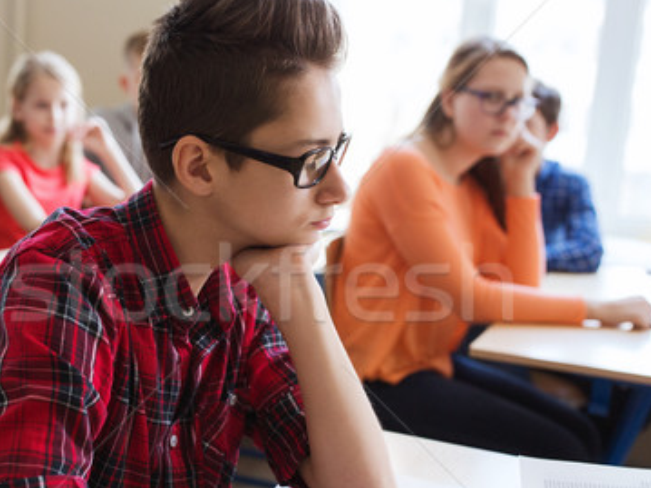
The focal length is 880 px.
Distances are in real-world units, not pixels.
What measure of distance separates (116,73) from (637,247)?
7.86 feet

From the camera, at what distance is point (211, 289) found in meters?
1.05

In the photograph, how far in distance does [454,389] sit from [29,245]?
1.29 m

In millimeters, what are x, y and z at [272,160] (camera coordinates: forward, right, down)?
(962, -58, -91)

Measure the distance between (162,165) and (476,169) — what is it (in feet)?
4.92

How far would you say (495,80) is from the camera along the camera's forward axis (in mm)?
2148

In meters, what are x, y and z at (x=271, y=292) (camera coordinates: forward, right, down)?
(1.05, -0.07, 0.06)

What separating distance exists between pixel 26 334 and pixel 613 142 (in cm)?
305

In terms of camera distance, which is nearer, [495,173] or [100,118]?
[495,173]

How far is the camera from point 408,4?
3637 mm

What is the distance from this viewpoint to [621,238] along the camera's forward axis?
3477 mm

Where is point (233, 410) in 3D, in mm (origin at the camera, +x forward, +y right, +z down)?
(1082, -115, 208)

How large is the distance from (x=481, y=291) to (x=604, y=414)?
0.62 meters

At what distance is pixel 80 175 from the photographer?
3.23 meters

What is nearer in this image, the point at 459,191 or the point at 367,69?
the point at 459,191

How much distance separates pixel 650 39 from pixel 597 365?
1.99m

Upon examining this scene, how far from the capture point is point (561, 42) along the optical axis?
11.4 ft

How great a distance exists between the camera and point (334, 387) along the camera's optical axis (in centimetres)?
105

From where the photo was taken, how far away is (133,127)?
3.74 meters

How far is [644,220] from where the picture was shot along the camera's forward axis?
3483 millimetres

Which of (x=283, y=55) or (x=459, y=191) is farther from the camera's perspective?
(x=459, y=191)

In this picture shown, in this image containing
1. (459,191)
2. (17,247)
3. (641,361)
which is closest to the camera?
(17,247)

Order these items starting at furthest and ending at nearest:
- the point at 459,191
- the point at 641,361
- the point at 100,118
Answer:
the point at 100,118
the point at 459,191
the point at 641,361
